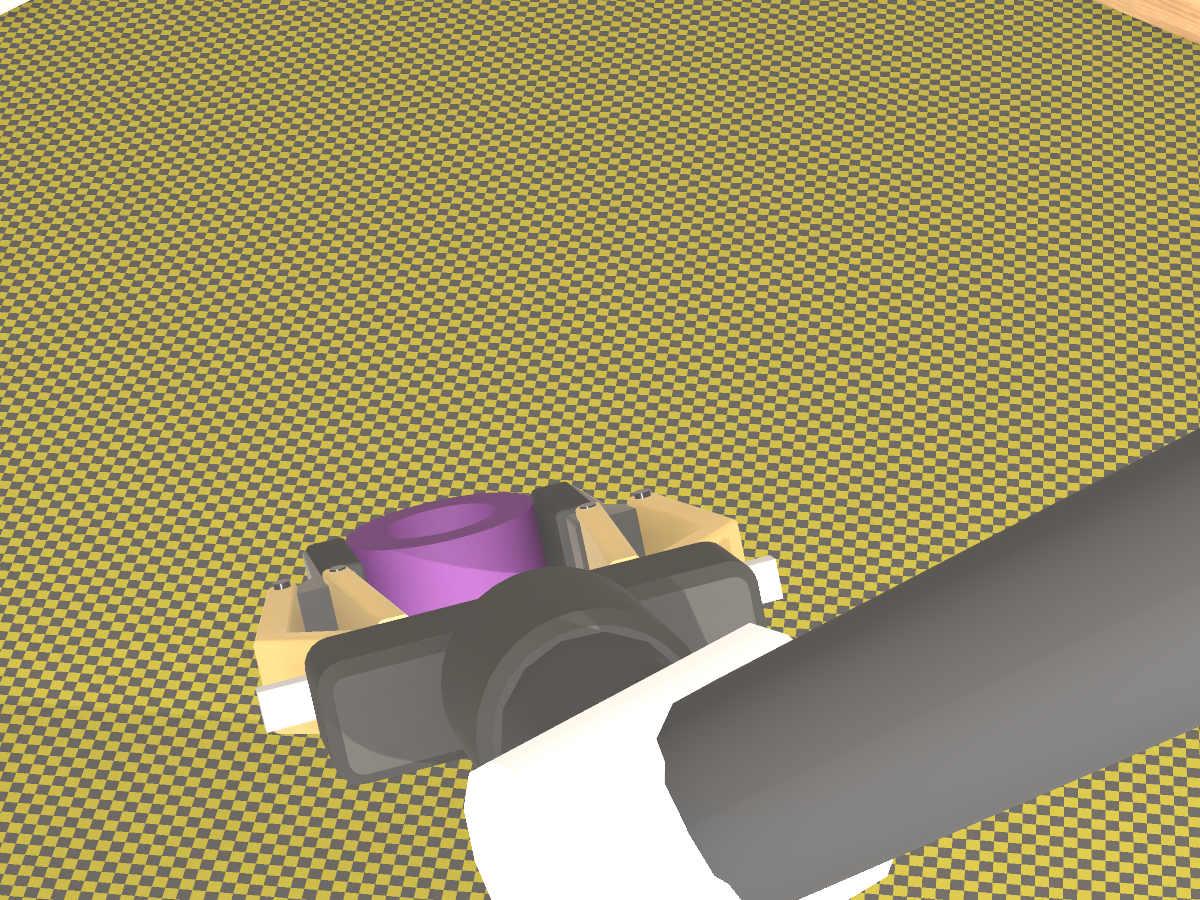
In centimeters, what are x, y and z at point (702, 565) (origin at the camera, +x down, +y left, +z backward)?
(2.7, -2.4, -67.7)

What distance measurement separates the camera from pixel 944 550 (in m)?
2.61

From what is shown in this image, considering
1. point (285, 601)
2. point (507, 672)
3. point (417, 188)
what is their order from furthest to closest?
point (417, 188), point (285, 601), point (507, 672)

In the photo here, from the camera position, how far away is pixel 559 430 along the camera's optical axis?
2.75m

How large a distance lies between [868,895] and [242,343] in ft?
3.03

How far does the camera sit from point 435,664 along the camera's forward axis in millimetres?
661

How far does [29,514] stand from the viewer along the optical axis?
2.68 meters

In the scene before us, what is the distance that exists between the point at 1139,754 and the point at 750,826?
6.405 ft

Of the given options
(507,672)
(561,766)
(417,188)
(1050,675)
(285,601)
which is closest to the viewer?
(1050,675)

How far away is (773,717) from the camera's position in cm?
50.6

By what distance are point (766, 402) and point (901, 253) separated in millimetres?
281

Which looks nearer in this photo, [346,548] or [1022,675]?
[1022,675]

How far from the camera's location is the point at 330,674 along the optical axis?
658 millimetres

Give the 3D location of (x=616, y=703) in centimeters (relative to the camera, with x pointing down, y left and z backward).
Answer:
(4.7, -0.3, -54.3)

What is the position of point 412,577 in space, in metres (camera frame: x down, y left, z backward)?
(0.034, 0.050, -0.781)

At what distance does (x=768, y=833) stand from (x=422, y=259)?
2483mm

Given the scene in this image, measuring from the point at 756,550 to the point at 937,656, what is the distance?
214.0 centimetres

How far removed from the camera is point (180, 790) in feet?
7.88

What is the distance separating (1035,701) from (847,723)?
38 millimetres

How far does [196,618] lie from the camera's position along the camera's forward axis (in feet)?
8.41

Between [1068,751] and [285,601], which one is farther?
[285,601]

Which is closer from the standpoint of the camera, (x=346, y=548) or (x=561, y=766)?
(x=561, y=766)

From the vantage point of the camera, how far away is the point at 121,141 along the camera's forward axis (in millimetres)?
3151
